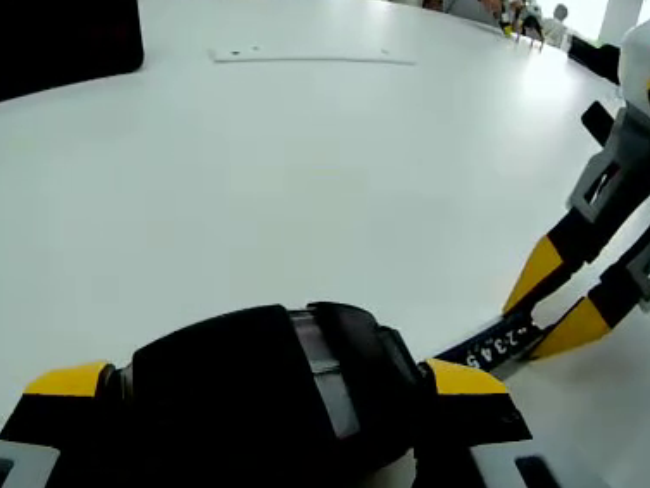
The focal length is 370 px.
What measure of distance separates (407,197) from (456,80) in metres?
0.34

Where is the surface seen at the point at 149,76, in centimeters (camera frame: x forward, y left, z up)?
(32.7, 18.6, 17.7)

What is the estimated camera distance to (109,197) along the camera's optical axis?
20.0 cm

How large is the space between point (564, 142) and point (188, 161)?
0.47m

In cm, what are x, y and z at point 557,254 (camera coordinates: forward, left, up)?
(17.3, -12.9, -1.0)

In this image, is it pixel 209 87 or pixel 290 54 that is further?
pixel 290 54

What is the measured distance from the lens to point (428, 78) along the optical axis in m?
0.46

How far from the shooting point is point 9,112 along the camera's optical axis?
0.807 feet

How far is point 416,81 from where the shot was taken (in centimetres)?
43.5

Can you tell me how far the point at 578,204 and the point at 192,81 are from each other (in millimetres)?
353

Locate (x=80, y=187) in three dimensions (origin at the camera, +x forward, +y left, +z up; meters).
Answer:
(0.200, 0.160, 0.034)

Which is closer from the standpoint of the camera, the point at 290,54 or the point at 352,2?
the point at 290,54

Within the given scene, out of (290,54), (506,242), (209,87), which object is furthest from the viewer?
(290,54)

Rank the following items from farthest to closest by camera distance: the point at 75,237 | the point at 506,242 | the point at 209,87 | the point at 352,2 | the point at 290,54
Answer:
the point at 352,2, the point at 290,54, the point at 209,87, the point at 506,242, the point at 75,237

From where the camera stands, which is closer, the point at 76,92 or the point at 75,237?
the point at 75,237

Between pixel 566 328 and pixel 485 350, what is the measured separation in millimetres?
46

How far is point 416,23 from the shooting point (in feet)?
2.56

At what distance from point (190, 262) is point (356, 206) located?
0.11 m

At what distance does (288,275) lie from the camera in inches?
7.44

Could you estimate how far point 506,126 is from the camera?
1.293 ft

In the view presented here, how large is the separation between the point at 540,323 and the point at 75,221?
28.9 centimetres

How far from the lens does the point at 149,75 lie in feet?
1.09

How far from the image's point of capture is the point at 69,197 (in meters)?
0.19
